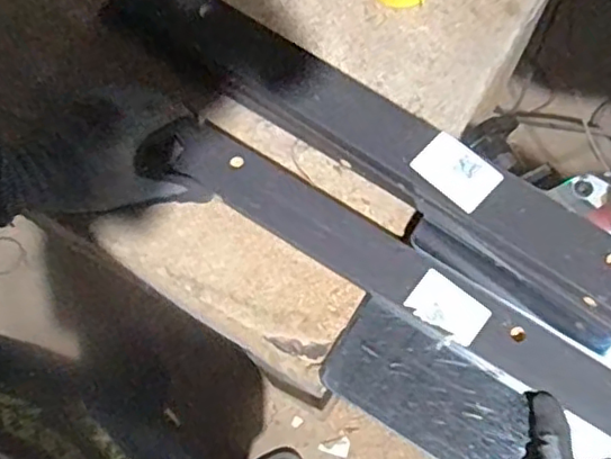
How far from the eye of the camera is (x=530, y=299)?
562 millimetres

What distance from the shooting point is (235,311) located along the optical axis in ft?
1.90

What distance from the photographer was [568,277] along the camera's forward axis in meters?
0.49

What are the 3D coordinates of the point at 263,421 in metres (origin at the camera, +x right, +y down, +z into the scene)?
(-0.089, 0.412, 1.477)

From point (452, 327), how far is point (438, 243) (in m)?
0.07

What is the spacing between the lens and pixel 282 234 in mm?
578

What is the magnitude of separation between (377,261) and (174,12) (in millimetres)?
279

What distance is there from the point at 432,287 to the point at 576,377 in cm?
13.2

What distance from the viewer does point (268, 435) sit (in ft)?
4.79

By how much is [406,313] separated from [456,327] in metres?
0.04

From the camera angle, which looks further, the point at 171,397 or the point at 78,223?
the point at 171,397

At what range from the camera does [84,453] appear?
378 mm

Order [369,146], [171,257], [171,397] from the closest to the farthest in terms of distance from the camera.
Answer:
[369,146] → [171,257] → [171,397]

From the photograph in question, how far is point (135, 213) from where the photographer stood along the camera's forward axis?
608 millimetres

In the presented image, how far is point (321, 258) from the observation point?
1.852 feet

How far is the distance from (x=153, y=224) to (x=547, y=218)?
1.076ft

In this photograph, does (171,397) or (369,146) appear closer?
(369,146)

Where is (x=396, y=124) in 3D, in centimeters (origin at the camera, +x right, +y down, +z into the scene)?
(7.2, -8.3, 53.6)

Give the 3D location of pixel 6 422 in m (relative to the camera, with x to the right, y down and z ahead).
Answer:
(-0.142, 0.092, 0.329)

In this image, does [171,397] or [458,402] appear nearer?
[458,402]

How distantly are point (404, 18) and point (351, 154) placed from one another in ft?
0.59

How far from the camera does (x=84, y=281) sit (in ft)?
5.25

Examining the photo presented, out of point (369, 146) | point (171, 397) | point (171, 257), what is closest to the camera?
point (369, 146)
